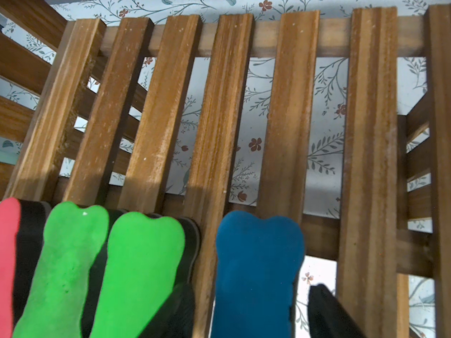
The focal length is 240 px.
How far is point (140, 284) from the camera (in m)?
0.106
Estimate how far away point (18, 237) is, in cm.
12.7
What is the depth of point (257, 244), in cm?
9.4
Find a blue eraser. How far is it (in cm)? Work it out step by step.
Position in the image: (257, 264)
Opposite edges: (215, 294), (295, 299)
Size in the image = sqrt((295 - 215)^2 + (299 - 294)^2) = 80 px
Real size ≈ 2.9 cm
Distance from the camera = focal length * real size / size in the image = 240 * 2.9 / 80 = 8.7 cm
